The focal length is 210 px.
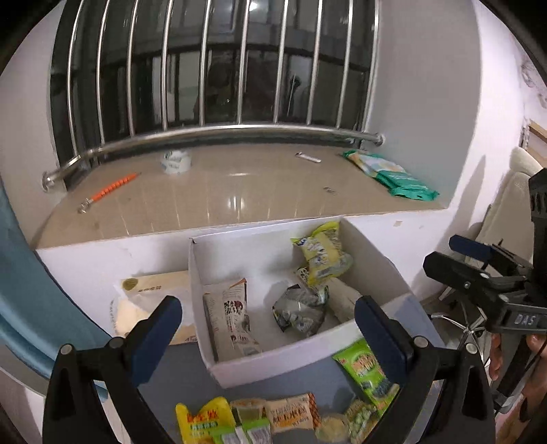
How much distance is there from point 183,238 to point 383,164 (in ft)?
2.27

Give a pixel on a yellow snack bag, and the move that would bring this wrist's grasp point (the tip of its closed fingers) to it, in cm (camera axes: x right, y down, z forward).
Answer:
(323, 253), offset (8.9, -0.7, 20.5)

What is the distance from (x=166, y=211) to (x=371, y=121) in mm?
938

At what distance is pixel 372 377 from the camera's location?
0.23 metres

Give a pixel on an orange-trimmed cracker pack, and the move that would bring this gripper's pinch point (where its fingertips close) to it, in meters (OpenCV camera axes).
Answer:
[292, 413], offset (0.031, 0.198, 0.071)

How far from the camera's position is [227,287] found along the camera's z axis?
1.193ft

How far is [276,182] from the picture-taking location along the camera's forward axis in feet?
1.61

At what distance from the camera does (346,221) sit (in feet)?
1.26

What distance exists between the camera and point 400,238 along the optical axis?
1.666 feet

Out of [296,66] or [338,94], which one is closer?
[296,66]

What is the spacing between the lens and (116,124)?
512 millimetres

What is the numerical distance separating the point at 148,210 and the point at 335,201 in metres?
0.39

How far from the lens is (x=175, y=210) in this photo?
1.217ft

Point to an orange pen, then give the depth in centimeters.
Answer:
(110, 189), 42.7 centimeters

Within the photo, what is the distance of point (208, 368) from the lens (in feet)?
0.54

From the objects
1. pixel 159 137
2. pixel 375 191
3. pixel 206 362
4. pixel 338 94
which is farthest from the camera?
pixel 338 94

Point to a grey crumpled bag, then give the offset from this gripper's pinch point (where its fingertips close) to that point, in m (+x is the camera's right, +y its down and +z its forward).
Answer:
(299, 309), offset (0.045, 0.073, 0.165)

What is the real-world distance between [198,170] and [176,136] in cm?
20.3

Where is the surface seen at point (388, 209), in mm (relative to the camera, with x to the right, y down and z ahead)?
(282, -63, 440)

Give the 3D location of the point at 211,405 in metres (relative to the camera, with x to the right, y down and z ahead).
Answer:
(-0.073, 0.215, 0.196)

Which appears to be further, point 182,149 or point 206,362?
point 182,149

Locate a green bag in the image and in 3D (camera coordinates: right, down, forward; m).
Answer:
(368, 371), at (0.147, 0.201, 0.241)

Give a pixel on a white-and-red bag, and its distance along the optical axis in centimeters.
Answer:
(231,316), 28.8 centimeters
